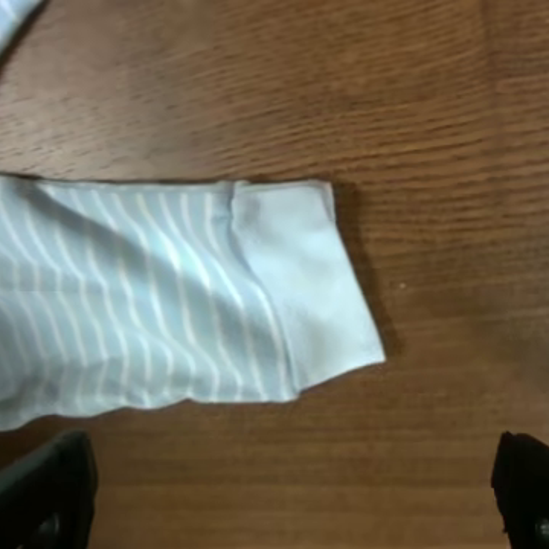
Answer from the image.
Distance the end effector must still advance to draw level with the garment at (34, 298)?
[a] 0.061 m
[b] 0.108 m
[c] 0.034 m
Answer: b
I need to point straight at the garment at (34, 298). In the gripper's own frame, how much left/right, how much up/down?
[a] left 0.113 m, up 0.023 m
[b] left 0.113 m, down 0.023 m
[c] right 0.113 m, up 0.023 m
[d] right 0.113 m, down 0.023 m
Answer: b
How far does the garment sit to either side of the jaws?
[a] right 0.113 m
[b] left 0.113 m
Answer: b
